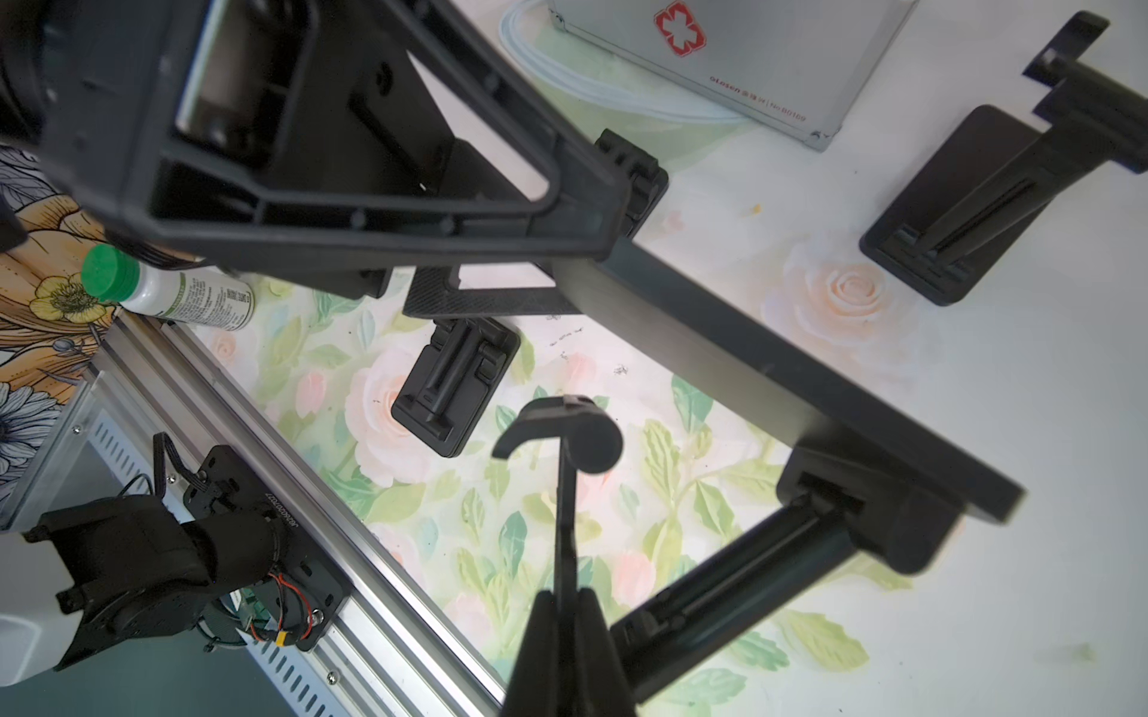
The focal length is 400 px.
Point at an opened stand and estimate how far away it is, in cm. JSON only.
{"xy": [969, 205], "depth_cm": 22.3}
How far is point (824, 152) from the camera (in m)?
0.296
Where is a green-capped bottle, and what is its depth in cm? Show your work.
Pixel: (180, 291)
Edge pixels: (161, 318), (172, 270)
Size in the image = sqrt((172 - 161)**2 + (318 - 270)**2) = 49 px
Real size ~ 3.9 cm
Depth = focal length * real size / size in the image = 400 * 3.9 / 49 = 31.8 cm
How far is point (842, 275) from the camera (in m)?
0.287
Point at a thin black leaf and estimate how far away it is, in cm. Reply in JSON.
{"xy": [568, 435], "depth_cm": 9.0}
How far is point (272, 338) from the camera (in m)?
0.397
